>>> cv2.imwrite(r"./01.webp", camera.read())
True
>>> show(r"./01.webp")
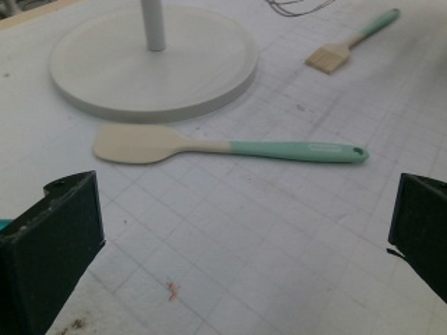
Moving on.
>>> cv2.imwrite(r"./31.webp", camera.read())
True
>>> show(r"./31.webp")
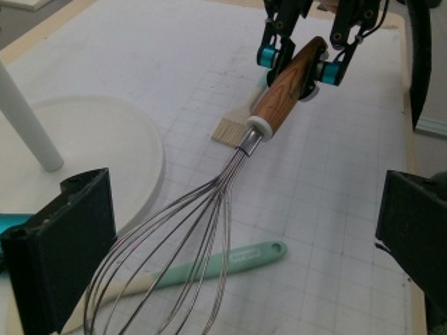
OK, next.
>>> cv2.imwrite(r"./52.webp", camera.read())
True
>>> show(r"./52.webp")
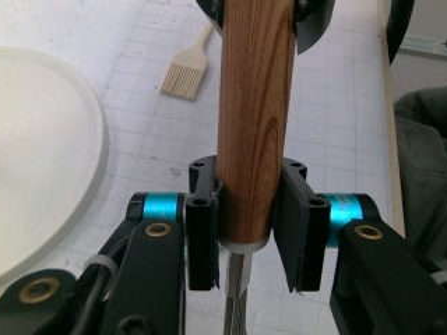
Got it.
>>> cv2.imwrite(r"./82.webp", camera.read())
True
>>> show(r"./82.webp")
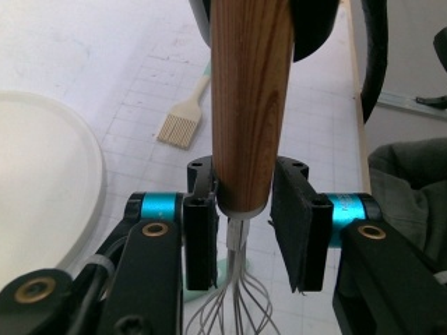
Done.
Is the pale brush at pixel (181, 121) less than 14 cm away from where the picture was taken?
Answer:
no
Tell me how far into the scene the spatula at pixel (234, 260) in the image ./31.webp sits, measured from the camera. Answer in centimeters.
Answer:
23.2
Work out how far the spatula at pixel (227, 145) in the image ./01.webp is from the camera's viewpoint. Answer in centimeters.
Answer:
22.9
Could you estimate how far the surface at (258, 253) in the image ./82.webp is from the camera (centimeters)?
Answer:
23.4
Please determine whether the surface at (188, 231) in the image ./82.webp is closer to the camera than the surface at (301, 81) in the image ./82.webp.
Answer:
yes
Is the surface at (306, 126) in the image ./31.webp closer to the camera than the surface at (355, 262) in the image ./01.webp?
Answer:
no
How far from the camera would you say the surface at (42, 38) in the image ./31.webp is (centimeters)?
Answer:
44.6
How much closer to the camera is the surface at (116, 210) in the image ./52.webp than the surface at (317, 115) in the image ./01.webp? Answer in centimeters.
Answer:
5.3
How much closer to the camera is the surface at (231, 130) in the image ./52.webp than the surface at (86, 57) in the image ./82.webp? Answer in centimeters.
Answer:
25.5
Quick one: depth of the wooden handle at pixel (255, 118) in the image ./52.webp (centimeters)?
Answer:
7.5
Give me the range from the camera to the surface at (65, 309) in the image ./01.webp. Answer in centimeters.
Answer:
15.5
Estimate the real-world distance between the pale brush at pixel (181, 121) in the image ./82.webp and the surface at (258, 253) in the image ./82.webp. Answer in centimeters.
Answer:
13.9
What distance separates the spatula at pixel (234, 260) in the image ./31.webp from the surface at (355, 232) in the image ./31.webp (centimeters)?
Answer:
10.7
